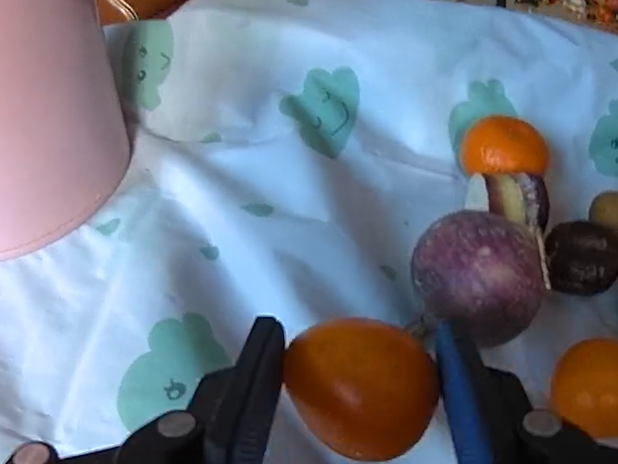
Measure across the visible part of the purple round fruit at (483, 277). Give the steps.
Physical span ~ 4.9 cm
Opposite edges: (416, 243), (539, 305)
Span in the image = sqrt((539 - 416)**2 + (305 - 243)**2) = 138 px
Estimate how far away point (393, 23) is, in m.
0.285
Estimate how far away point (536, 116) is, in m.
0.284
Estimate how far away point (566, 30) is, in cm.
29.8
